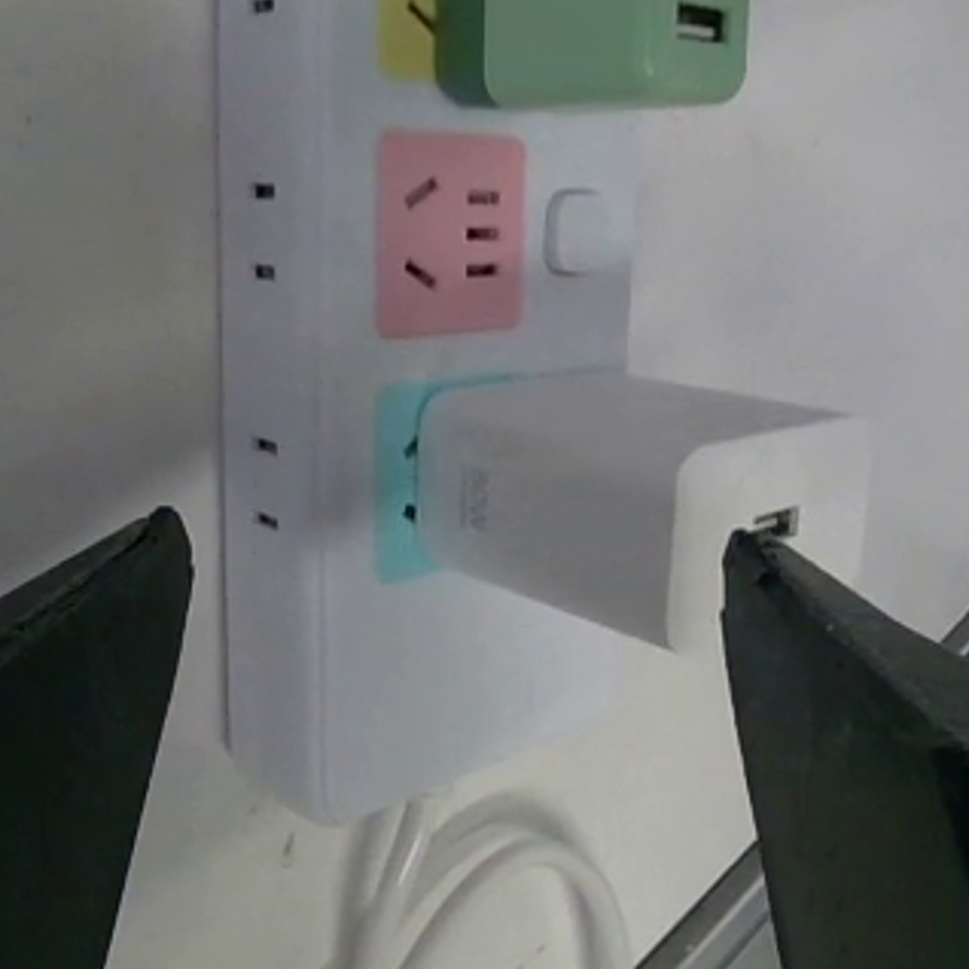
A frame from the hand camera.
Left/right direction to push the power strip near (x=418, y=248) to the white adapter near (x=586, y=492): right.
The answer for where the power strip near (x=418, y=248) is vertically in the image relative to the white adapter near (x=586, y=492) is up.
